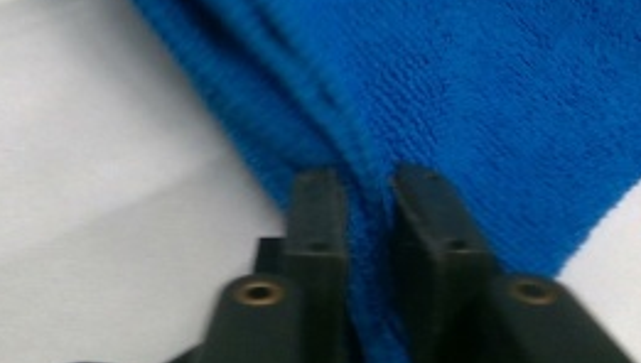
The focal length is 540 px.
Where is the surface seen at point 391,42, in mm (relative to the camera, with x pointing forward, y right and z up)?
(124, 16, 32)

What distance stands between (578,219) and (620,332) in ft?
0.150

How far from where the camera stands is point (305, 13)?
118 mm

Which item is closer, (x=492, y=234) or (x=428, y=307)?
(x=428, y=307)

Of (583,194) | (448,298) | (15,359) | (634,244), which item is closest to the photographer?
(448,298)

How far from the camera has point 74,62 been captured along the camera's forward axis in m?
0.122

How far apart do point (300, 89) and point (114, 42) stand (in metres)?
0.055

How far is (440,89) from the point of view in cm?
12.1

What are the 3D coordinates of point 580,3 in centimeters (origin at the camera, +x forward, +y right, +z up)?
(14.4, 7.0, 4.8)

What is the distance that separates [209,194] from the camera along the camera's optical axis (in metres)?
0.120

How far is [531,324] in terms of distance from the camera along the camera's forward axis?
6.4 cm

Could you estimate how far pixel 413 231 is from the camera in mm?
84

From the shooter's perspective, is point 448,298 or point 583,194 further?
point 583,194

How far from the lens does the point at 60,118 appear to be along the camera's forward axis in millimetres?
116

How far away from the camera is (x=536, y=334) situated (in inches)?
2.45

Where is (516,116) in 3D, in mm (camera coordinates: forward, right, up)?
(124, 45, 15)

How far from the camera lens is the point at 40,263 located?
4.10 inches

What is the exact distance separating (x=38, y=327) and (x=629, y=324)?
0.143 m

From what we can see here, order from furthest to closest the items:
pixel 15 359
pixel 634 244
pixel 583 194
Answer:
pixel 634 244
pixel 583 194
pixel 15 359

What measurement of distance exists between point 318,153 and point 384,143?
0.016 m

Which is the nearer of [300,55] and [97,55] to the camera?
[300,55]

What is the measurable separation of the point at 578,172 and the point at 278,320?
0.087 meters
